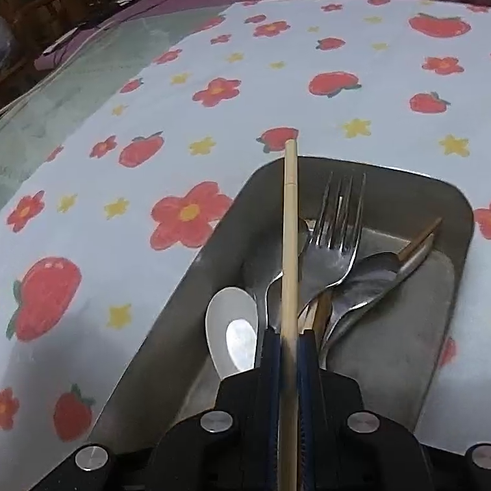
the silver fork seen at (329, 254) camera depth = 201 mm.
